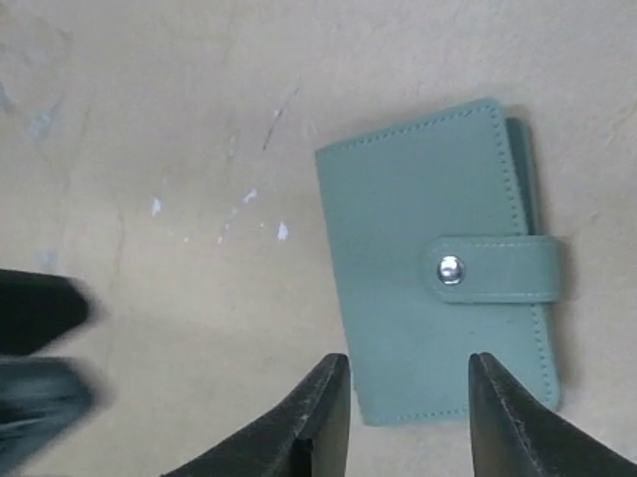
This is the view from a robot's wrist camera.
Input: Robot self-check: advance 40 mm in gripper direction; still short of the card holder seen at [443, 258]?
Output: Yes
Input: The card holder sits on which side of the fingers, left or right?
Output: Right
